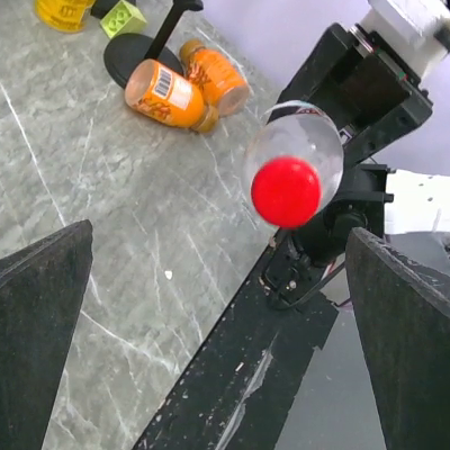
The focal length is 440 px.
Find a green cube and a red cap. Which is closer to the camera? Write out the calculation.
Green cube: pixel (123, 19), depth ~ 60.6 cm
Red cap: pixel (286, 191), depth ~ 19.3 cm
Depths: 19.3 < 60.6
Closer: red cap
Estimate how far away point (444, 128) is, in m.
0.734
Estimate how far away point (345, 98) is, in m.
0.345
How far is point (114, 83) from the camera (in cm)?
57.3
